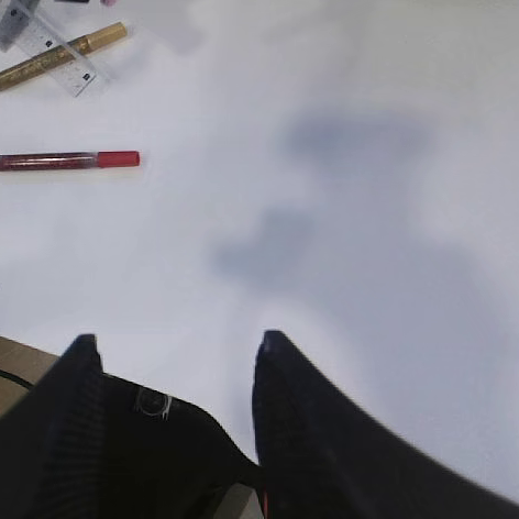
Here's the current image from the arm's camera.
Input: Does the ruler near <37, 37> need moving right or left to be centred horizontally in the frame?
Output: right
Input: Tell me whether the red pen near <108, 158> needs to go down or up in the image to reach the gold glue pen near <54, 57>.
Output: up
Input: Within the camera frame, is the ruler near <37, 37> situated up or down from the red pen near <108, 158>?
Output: up
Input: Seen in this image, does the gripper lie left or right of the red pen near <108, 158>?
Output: right
